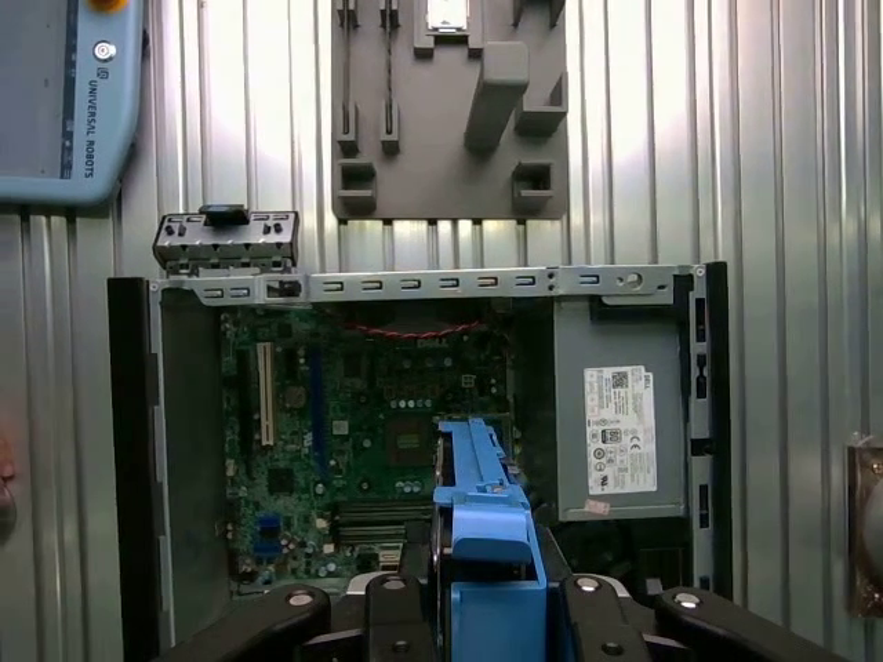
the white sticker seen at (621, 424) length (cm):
7.7
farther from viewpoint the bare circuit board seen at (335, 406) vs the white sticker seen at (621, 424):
bare circuit board
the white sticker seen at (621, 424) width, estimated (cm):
4.2
